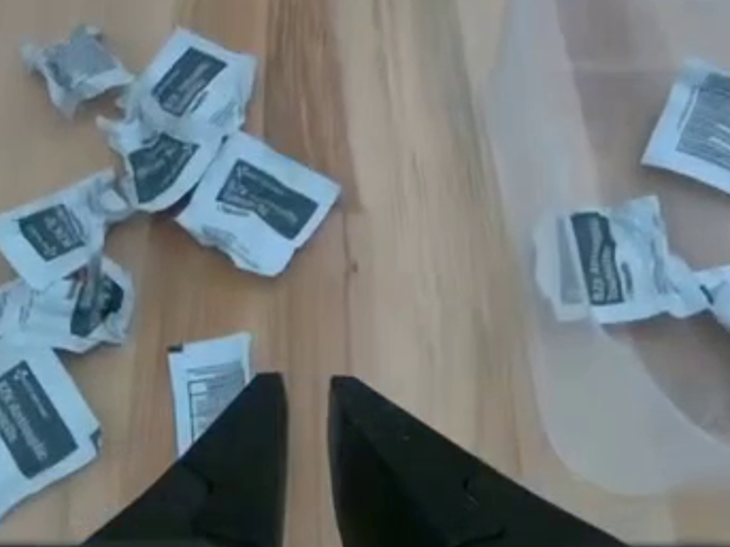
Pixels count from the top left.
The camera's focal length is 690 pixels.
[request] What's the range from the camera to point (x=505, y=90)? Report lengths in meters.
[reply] 0.31 m from the camera.
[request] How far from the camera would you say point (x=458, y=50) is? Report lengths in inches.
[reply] Point (x=458, y=50) sits about 12 in away.
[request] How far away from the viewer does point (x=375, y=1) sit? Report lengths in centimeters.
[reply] Somewhere near 33 cm.
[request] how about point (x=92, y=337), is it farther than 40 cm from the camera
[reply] Nope.
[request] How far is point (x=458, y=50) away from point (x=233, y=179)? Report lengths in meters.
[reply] It's about 0.12 m.
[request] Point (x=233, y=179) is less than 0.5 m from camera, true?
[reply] Yep.
